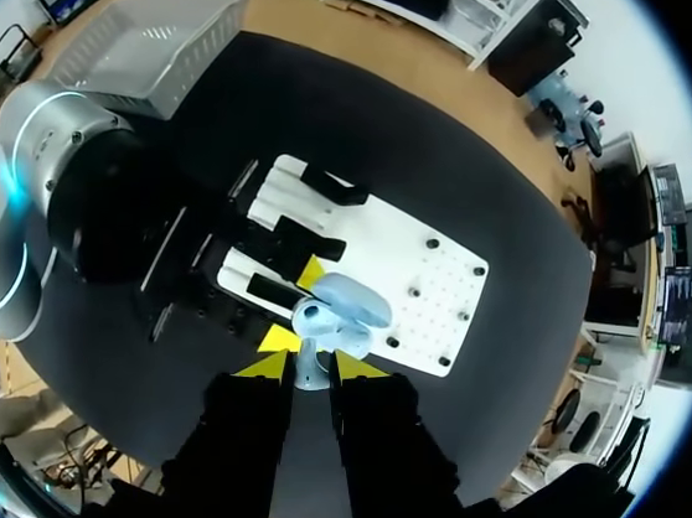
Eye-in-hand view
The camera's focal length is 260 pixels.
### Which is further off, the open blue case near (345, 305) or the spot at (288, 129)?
the spot at (288, 129)

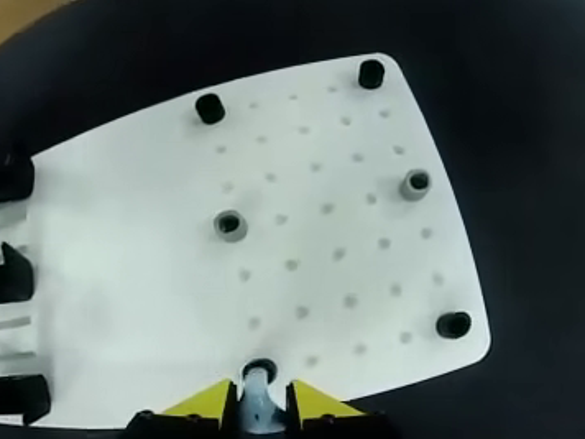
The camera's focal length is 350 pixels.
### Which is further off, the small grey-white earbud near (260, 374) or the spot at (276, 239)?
the spot at (276, 239)

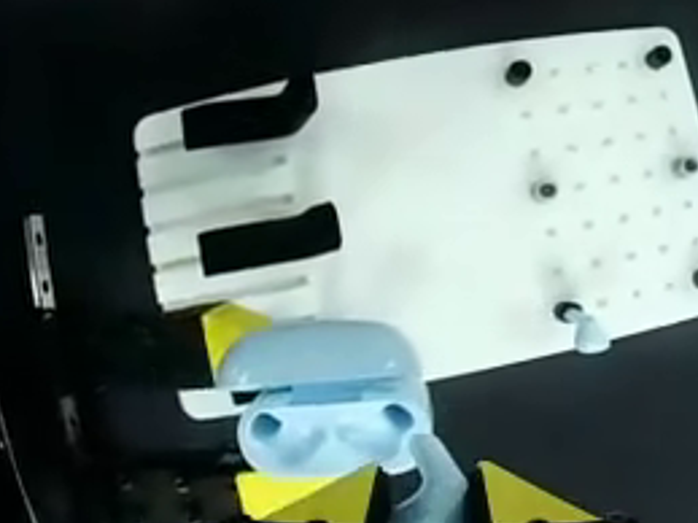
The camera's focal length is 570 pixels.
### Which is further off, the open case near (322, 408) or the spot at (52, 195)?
the spot at (52, 195)

